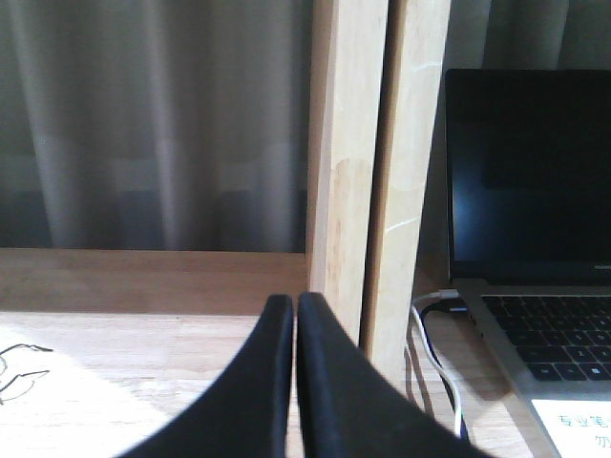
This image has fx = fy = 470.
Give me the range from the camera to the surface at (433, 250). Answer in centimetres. 54.8 cm.
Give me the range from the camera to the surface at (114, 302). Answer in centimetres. 45.7 cm.
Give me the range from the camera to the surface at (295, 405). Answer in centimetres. 10.9 cm.
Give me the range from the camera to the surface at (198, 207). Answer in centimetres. 60.2 cm.
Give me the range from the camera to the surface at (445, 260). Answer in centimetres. 53.0 cm.
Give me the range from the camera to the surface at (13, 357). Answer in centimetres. 38.3 cm.
